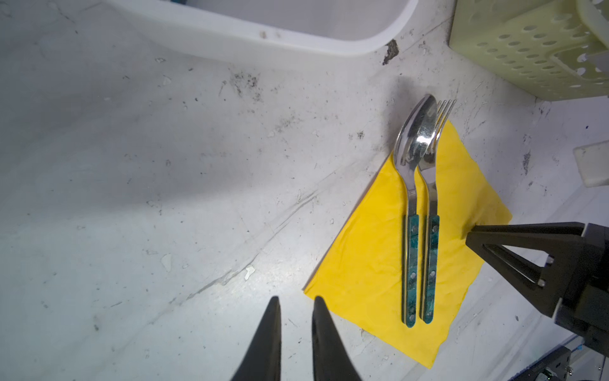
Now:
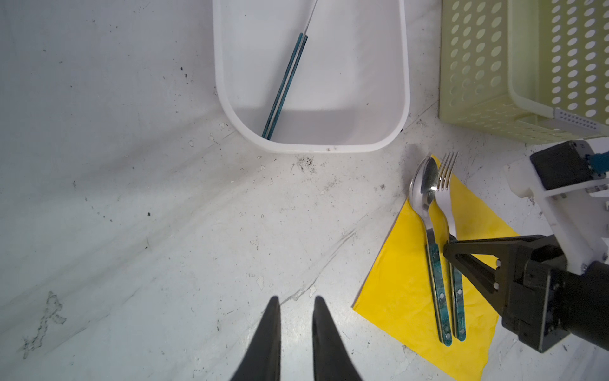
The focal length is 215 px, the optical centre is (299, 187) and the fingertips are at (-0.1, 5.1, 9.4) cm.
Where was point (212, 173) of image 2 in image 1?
[62, 77]
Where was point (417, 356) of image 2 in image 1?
[376, 338]
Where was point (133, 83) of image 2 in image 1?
out of view
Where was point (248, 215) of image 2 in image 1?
[142, 160]
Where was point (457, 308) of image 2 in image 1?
[428, 289]
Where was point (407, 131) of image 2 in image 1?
[404, 56]
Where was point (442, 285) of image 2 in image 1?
[415, 263]
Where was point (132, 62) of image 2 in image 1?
out of view
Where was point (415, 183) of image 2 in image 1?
[403, 133]
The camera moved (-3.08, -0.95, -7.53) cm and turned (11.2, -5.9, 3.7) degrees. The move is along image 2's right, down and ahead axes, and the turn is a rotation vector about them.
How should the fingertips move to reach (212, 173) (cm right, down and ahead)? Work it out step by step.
Same point in image 1: (62, 77)
Lens distortion: small
Without the rotation = (62, 77) rotated by (-11.2, 5.9, -3.7) degrees = (115, 145)
Parallax in x = 115 - 212 = -97 px
Pixels from centre = 115 - 299 = -184 px
Depth = (focal length · move right - pixels from centre · move ahead) / parallax = (215 · (-3.08) - (-184) · (-7.53)) / (-97) = (-662.2 - 1385.52) / (-97) = -2047.72 / (-97) = 21.1 cm
Right of the camera = (x - centre x) · depth / focal length = (212 - 299) · 21.1 / 215 = -8.5 cm
Down from the camera = (y - centre y) · depth / focal length = (173 - 187) · 21.1 / 215 = -1.4 cm
From the fingertips = (right, down, depth) - fingertips = (-8.5, -1.4, 21.1) - (-0.1, 5.1, 9.4) = (-8.4, -6.5, 11.7) cm
Would closing now pinch that exact spot? no
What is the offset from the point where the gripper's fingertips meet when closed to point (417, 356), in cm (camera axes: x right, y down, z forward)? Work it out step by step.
Same point in image 1: (376, 338)
Lens distortion: small
Without the rotation = (376, 338) rotated by (-11.2, 5.9, -3.7) degrees = (433, 415)
Parallax in y = 415 - 356 = 59 px
Pixels from centre = 415 - 187 = 228 px
Depth = (focal length · move down - pixels from centre · move ahead) / parallax = (215 · (-0.95) - 228 · (-7.53)) / 59 = (-204.25 - (-1716.84)) / 59 = 1512.59 / 59 = 25.6 cm
Right of the camera ≈ 14.3 cm
Down from the camera ≈ 18.9 cm
From the fingertips = (right, down, depth) - fingertips = (14.3, 18.9, 25.6) - (-0.1, 5.1, 9.4) = (14.4, 13.8, 16.2) cm
Would closing now pinch that exact spot? no
